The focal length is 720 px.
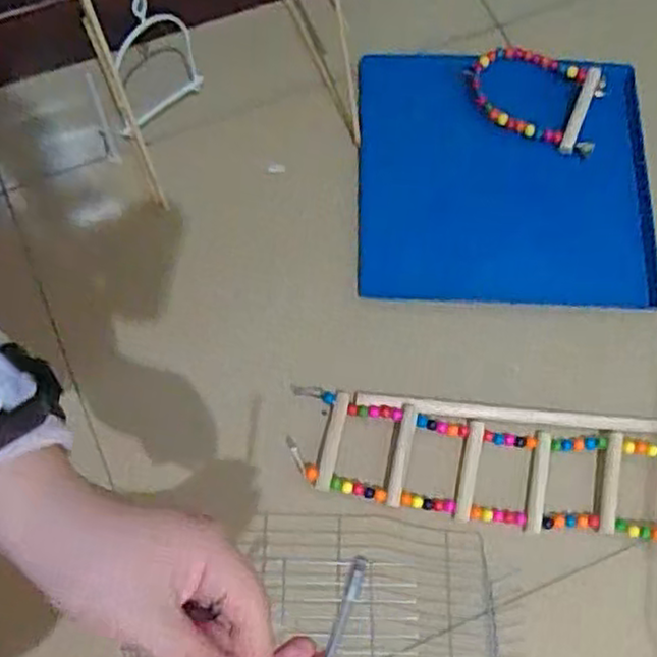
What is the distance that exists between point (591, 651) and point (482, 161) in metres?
0.554

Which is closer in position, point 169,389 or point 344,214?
point 169,389

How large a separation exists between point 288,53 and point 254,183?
172 mm

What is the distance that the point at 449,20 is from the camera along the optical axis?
91.6cm

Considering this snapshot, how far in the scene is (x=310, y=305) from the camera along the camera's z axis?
29.51 inches

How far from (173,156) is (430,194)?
31.8 cm

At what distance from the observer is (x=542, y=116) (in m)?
0.831

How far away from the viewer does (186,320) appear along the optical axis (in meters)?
0.740

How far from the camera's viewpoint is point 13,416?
0.246 m

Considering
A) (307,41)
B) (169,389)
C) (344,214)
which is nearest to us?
(169,389)

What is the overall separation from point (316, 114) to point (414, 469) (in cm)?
41.1

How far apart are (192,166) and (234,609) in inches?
24.02

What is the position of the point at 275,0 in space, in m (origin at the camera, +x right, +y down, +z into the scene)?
(-0.063, -0.364, 0.908)

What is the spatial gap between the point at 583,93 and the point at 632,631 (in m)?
0.563

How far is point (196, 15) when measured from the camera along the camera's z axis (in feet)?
2.973

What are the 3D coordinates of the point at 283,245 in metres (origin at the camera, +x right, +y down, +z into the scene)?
(-0.049, -0.079, 0.783)

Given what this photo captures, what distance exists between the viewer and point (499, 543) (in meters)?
0.648

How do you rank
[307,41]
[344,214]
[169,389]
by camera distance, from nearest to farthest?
1. [169,389]
2. [344,214]
3. [307,41]

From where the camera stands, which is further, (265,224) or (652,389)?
(265,224)

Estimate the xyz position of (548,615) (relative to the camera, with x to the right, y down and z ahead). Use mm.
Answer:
(215, 283, 669)

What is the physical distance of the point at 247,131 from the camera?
2.757 ft

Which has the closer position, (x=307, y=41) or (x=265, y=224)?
(x=265, y=224)

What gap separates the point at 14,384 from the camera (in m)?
0.251
